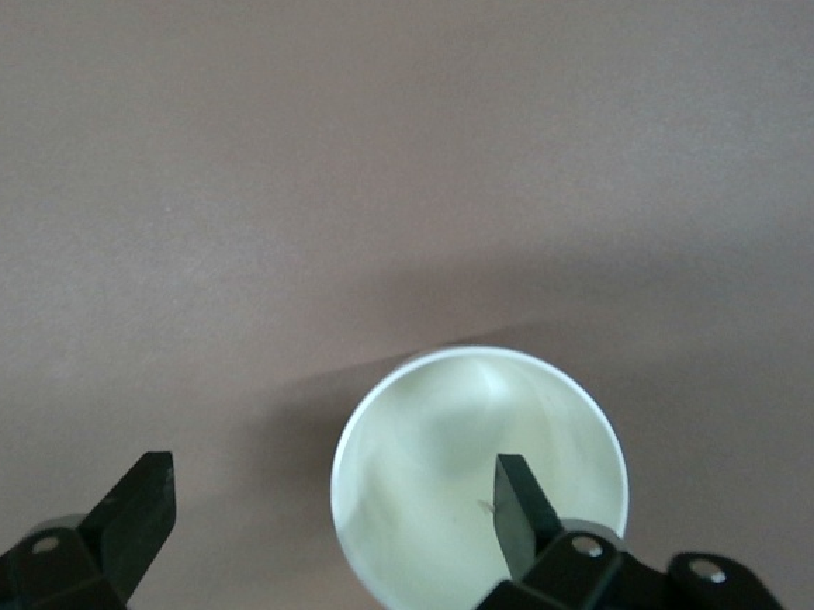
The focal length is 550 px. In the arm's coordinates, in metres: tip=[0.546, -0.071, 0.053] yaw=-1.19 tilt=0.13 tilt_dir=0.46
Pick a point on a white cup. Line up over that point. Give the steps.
White cup: pixel (422, 442)
Where the gripper would land: (336, 477)
Error right in the image ≈ 0.031 m
Error up in the image ≈ -0.001 m
Image right, in the arm's axes = (cos(yaw), sin(yaw)) = (cos(-1.19), sin(-1.19)) = (0.372, -0.928)
Image up, in the arm's axes = (-sin(yaw), cos(yaw)) = (0.928, 0.372)
Move = error right × image right + error up × image up = 0.031 × (0.372, -0.928) + (-0.001) × (0.928, 0.372) = (0.011, -0.029) m
Goal = tip + move = (0.546, -0.071) + (0.011, -0.029) = (0.557, -0.100) m
Length of the move = √(0.011² + (-0.029)²) = 0.031 m
Lined up before moving (within 0.02 m)? 0.031 ≥ 0.02, so no
